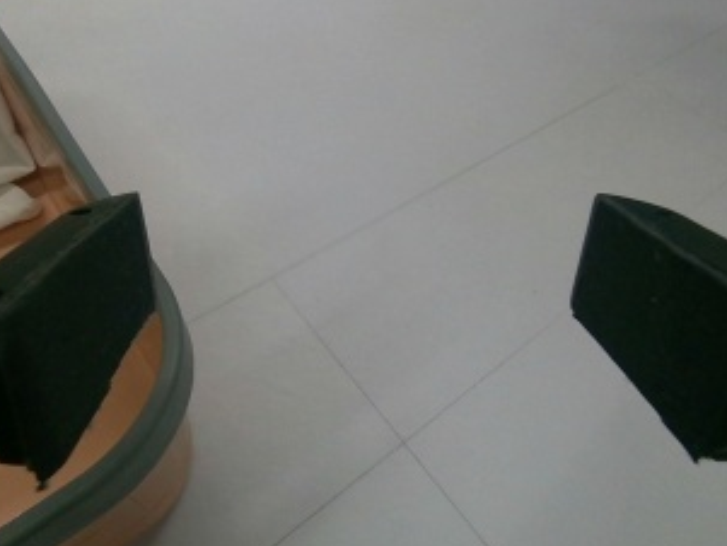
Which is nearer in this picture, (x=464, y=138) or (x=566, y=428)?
(x=566, y=428)

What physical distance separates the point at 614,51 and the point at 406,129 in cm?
19.0

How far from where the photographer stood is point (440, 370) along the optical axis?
22.4cm

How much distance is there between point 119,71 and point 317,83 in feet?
0.40

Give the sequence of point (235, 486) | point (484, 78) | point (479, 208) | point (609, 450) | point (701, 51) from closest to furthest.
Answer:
point (235, 486), point (609, 450), point (479, 208), point (484, 78), point (701, 51)

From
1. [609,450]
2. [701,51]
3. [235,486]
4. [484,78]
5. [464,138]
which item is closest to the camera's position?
[235,486]

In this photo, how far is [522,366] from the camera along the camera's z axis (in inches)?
9.13

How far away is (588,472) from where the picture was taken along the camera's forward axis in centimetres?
20.9

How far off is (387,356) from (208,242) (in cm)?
9.9

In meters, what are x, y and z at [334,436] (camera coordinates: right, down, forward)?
(-0.011, 0.063, 0.202)

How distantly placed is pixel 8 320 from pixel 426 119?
286mm

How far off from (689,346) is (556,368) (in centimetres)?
16.4

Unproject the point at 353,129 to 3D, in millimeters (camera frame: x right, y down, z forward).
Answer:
(-6, -83, 304)

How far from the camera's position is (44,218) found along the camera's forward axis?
0.749ft

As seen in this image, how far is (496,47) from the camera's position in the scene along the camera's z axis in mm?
373

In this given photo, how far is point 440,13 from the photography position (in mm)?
388

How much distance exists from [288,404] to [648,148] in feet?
0.89

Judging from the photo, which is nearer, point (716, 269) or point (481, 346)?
point (716, 269)

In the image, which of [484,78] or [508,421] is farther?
[484,78]

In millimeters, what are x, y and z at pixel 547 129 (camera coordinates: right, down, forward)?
(111, -88, 328)

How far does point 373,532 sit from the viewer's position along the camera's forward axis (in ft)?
0.60

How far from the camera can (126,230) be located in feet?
0.29

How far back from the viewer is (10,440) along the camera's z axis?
0.07 meters
